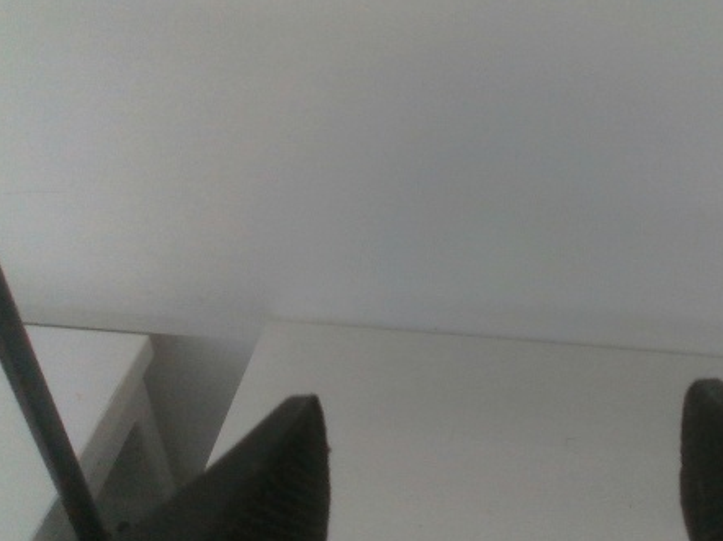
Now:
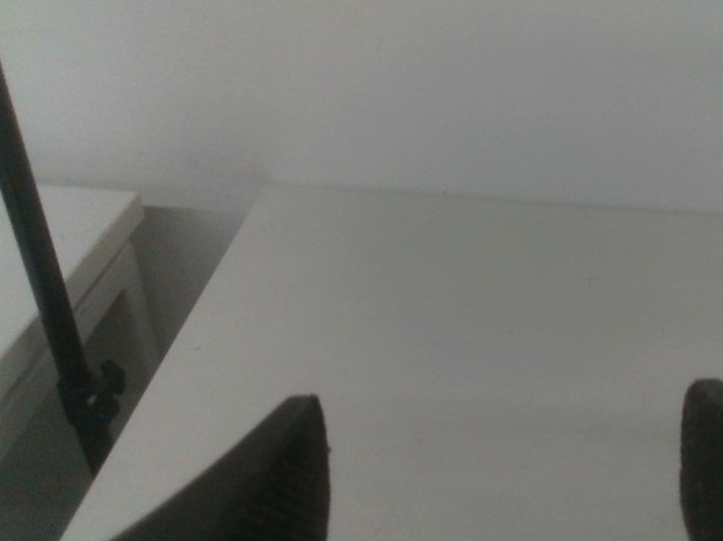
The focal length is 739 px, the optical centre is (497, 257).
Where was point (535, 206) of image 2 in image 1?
[524, 348]
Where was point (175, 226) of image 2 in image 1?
[183, 354]
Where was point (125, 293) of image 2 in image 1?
[138, 429]
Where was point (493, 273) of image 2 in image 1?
[481, 436]
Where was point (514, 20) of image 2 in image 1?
[503, 193]
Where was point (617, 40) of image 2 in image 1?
[601, 210]
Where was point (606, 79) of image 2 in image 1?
[590, 242]
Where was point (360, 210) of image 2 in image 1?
[358, 355]
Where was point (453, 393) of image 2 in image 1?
out of view
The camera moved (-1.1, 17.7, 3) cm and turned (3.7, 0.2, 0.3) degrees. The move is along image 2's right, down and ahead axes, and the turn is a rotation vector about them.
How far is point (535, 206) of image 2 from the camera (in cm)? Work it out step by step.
Same point in image 1: (524, 348)
Lens distortion: small
Corrected for the turn = (524, 348) rotated by (-3.7, -0.2, -0.3) degrees = (522, 397)
Shift in y = 397 - 206 = 191 px
Pixels from centre = 397 - 257 = 140 px
Depth = (focal length * move down - pixels from centre * move ahead) / shift = (739 * 17.7 - 140 * 3) / 191 = (13080.3 - 420) / 191 = 12660.3 / 191 = 66.3 cm
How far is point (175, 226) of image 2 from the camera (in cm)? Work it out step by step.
Same point in image 1: (183, 354)
Lens distortion: small
Corrected for the turn = (183, 354) rotated by (-3.7, -0.2, -0.3) degrees = (177, 405)
Shift in y = 405 - 226 = 179 px
Pixels from centre = 405 - 257 = 148 px
Depth = (focal length * move down - pixels from centre * move ahead) / shift = (739 * 17.7 - 148 * 3) / 179 = (13080.3 - 444) / 179 = 12636.3 / 179 = 70.6 cm
